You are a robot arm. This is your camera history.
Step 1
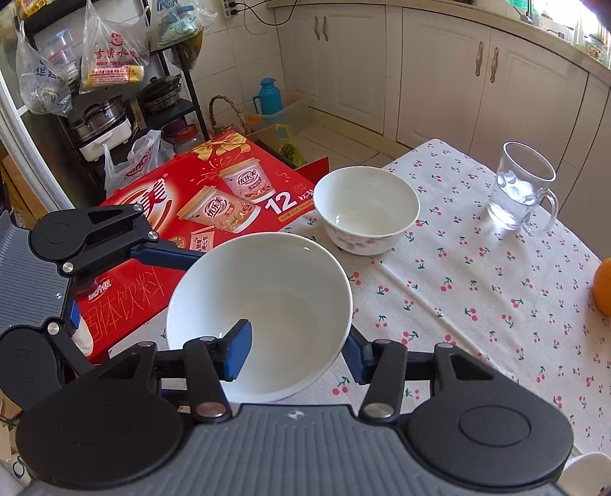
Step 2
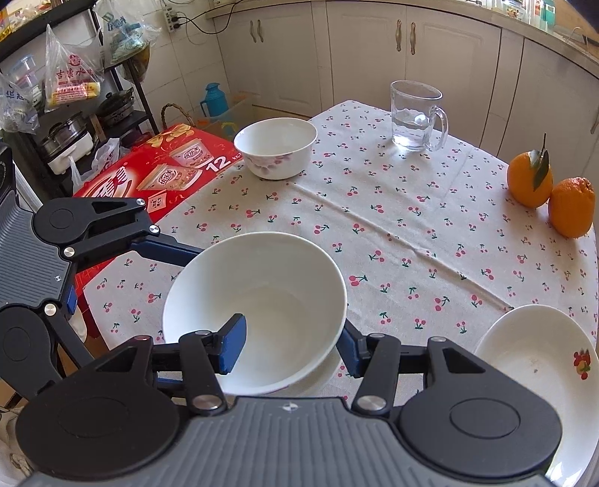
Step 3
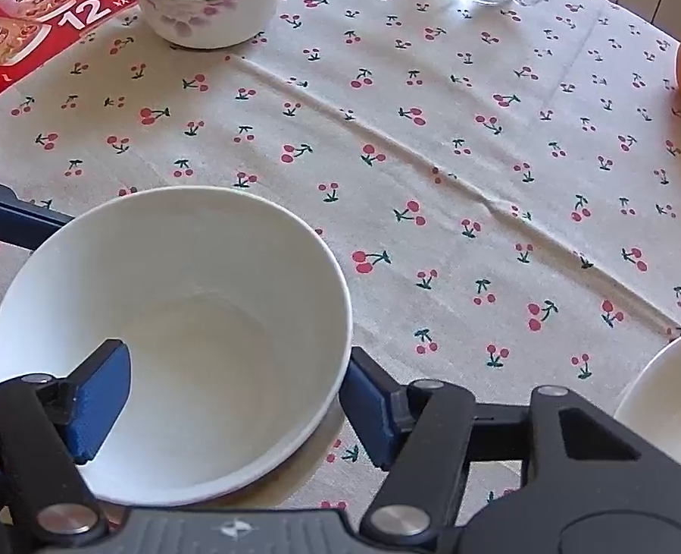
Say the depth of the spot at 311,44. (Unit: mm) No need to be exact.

about 346 millimetres

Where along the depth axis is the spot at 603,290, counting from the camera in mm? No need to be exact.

about 268 millimetres

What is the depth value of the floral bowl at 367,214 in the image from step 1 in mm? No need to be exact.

about 330 millimetres

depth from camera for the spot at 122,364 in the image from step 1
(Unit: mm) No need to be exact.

about 74 millimetres

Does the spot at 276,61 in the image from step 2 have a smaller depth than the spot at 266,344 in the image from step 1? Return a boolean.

false

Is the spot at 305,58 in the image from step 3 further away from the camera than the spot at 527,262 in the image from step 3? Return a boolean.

true

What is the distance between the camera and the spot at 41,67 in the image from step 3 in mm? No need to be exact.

about 324 millimetres

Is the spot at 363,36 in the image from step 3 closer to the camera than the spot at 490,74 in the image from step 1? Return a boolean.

true

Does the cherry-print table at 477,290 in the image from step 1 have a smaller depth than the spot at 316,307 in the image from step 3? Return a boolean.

false

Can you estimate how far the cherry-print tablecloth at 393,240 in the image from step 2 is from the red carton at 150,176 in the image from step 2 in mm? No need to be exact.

about 455 millimetres

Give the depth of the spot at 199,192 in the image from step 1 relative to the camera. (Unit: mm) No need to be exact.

about 451 millimetres

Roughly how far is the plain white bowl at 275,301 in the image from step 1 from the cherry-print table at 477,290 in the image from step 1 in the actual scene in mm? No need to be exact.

about 229 millimetres

